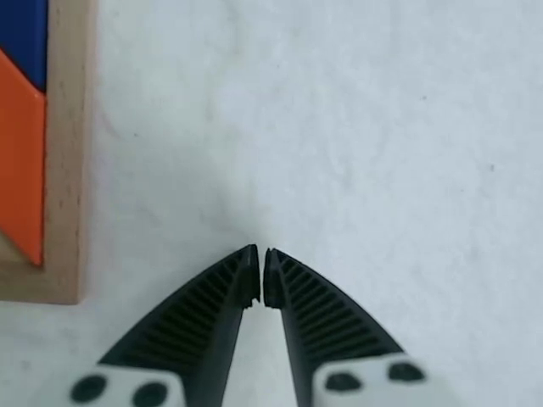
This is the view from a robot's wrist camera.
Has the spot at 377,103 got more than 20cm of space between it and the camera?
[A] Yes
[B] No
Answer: B
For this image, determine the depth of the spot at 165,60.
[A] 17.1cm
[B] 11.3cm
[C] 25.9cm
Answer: B
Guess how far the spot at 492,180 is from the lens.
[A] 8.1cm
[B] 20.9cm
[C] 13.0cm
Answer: C
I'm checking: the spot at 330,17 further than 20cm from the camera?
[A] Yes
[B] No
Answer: B
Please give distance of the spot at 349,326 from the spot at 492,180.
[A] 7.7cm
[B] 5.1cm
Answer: A
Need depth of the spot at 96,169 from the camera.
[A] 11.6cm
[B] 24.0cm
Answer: A
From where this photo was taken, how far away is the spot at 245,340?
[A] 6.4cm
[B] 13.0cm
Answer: B
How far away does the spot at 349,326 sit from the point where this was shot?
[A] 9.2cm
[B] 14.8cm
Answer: A
